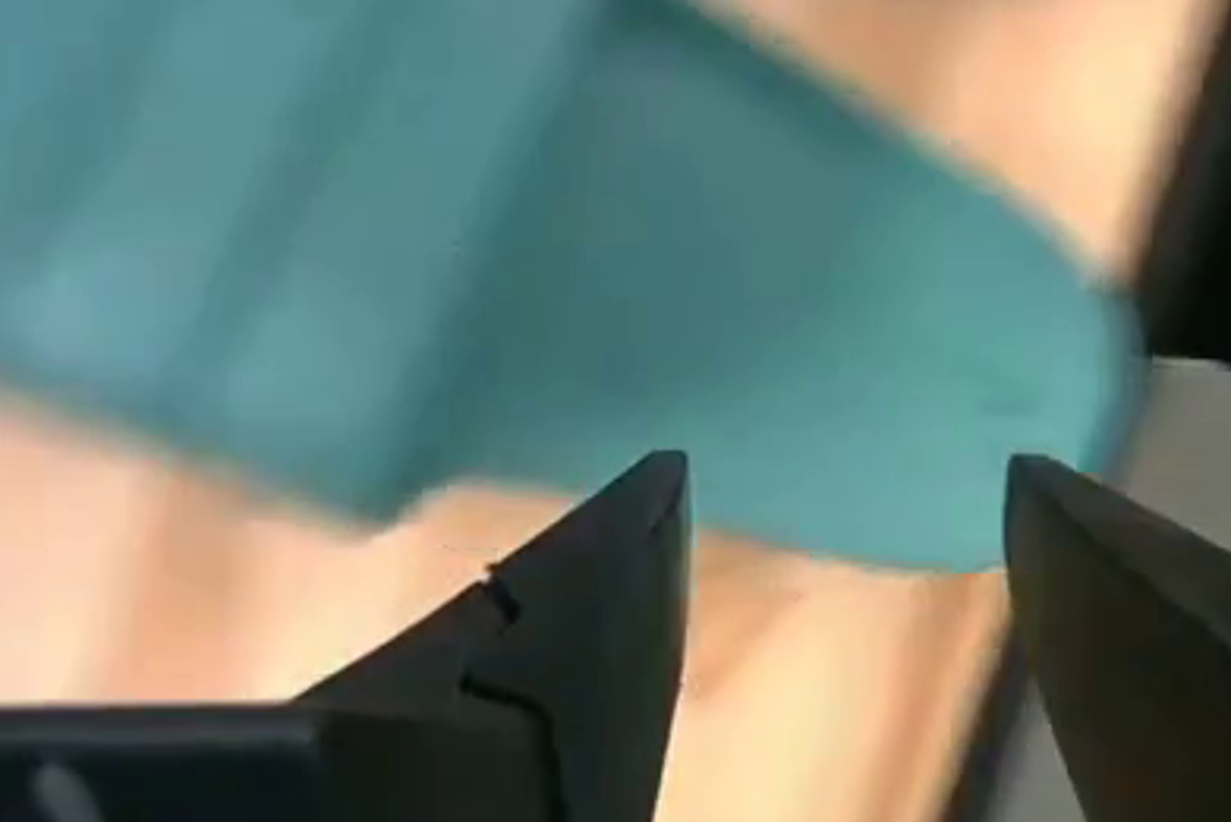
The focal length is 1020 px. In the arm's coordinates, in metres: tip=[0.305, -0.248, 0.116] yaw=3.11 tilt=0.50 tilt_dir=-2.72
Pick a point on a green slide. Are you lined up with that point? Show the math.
Green slide: at (684, 341)
Where the gripper would land: (600, 362)
Error right in the picture: about 0.017 m
Error up in the picture: about 0.003 m
Picture right, in the arm's axes = (cos(yaw), sin(yaw)) = (cos(3.11), sin(3.11)) = (-1.000, 0.032)
Picture up, in the arm's axes = (-sin(yaw), cos(yaw)) = (-0.032, -1.000)
Move = error right * picture right + error up * picture up = 0.017 * (-1.000, 0.032) + 0.003 * (-0.032, -1.000) = (-0.017, -0.002) m
Target = tip + move = (0.305, -0.248) + (-0.017, -0.002) = (0.288, -0.250) m
Length of the move = sqrt((-0.017)^2 + (-0.002)^2) = 0.017 m
Lined up (within 0.02 m)? 0.017 < 0.02, so yes
